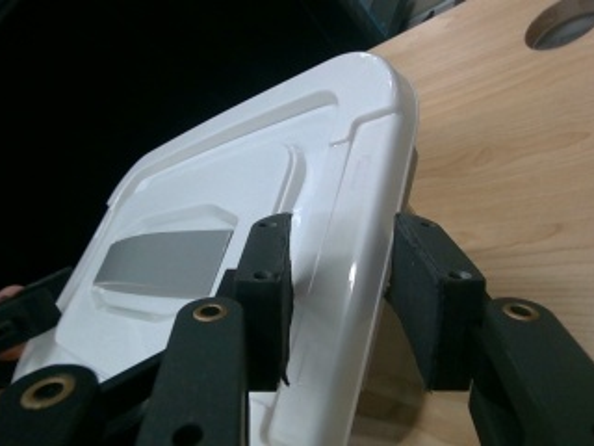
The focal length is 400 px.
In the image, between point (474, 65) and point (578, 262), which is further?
point (474, 65)

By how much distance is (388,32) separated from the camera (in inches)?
61.21

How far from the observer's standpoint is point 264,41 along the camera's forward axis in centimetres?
138.1

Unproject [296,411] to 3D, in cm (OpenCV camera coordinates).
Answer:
(0.0, 4.1, 8.7)

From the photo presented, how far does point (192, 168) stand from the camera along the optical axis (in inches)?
9.73

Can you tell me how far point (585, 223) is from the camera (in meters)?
0.20

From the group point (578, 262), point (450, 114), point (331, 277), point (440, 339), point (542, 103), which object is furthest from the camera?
point (450, 114)

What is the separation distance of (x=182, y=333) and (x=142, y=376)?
0.01 m

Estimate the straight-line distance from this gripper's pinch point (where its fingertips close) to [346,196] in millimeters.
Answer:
15

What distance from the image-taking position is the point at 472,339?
0.07 metres

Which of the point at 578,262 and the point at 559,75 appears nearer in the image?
the point at 578,262

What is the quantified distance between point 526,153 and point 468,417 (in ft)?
0.51

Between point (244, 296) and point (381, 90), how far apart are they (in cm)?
9.4

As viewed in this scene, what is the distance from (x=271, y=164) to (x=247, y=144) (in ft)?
0.11

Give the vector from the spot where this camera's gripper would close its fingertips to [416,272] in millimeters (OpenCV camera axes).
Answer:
(12, 3, -31)

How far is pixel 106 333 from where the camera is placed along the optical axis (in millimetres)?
214

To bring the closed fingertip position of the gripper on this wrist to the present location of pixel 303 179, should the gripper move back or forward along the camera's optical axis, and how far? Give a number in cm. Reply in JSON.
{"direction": "forward", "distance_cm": 5.8}

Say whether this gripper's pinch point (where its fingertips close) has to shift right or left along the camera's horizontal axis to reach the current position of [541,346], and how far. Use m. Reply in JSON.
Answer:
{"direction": "right", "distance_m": 0.025}

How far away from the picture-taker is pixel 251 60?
136.2 cm

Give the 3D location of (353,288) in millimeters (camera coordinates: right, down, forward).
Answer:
(13, 15, 94)

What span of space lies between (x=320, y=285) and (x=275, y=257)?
0.02 metres

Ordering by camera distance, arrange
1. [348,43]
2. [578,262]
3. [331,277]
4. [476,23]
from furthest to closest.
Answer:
1. [348,43]
2. [476,23]
3. [578,262]
4. [331,277]

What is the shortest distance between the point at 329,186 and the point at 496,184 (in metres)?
0.16

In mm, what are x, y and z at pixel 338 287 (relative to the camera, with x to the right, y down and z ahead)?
(10, 15, 95)

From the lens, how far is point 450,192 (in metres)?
0.26

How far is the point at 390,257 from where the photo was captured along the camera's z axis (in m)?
0.10

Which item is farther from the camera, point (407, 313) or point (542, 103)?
point (542, 103)
